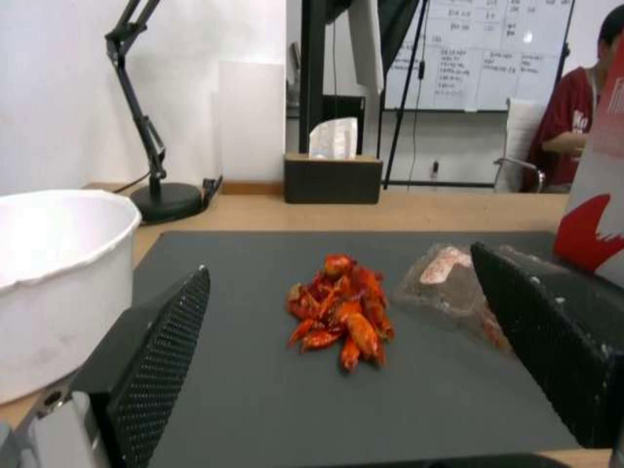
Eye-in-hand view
* **the spot at pixel x=249, y=19 depth value:** 73 centimetres
* **viewer distance to the spot at pixel x=586, y=364:** 7 centimetres
* **proximity winner the spot at pixel x=187, y=355 vs the spot at pixel x=123, y=228:** the spot at pixel x=187, y=355
* **the spot at pixel x=509, y=117 distance to camera:** 193 centimetres
* **depth at the spot at pixel x=383, y=305:** 39 centimetres
* **camera range to the spot at pixel x=439, y=200:** 81 centimetres
* **spatial distance the spot at pixel x=187, y=355 to the spot at pixel x=383, y=305:** 32 centimetres
